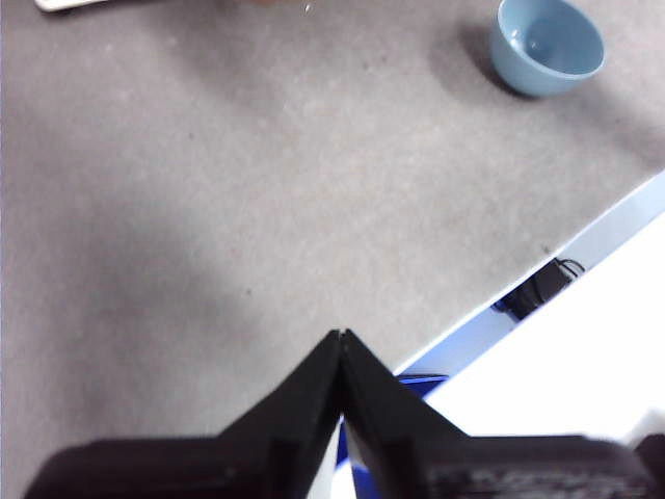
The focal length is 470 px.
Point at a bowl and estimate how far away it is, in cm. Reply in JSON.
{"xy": [548, 47], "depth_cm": 51.9}
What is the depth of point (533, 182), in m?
0.46
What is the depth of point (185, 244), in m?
0.36
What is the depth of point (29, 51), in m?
0.40
